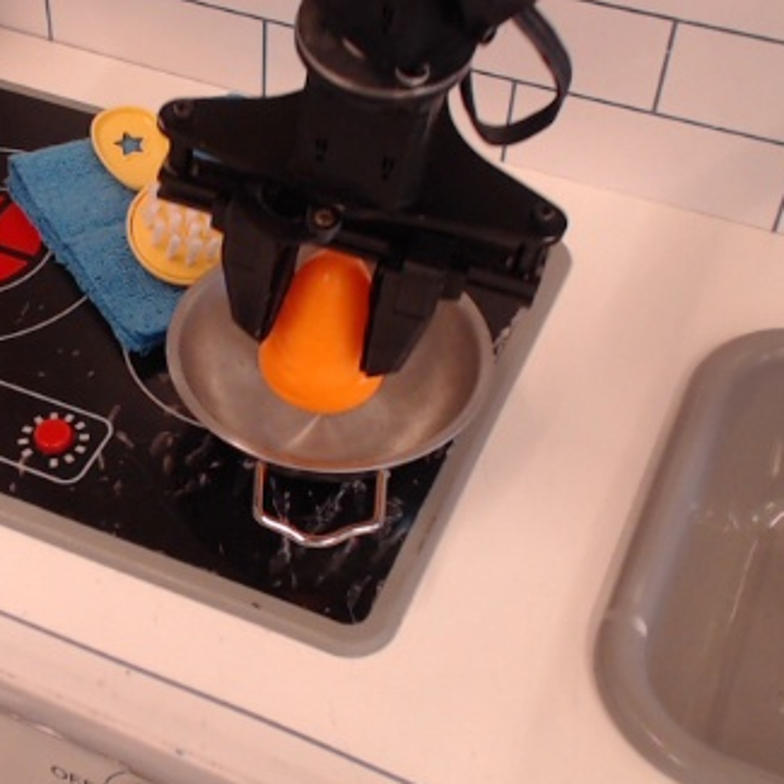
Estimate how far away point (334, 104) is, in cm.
32.9
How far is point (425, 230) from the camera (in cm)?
36.2
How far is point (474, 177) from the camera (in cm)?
35.8
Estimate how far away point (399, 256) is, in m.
0.365
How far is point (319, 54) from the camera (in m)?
0.314
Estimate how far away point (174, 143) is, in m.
0.370
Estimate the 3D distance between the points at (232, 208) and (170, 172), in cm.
2.2
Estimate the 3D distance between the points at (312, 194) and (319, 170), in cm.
0.8
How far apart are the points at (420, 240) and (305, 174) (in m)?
0.035
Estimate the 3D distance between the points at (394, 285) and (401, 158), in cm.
4.1
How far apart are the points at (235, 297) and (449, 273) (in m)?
0.062
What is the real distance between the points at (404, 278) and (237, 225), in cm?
4.4
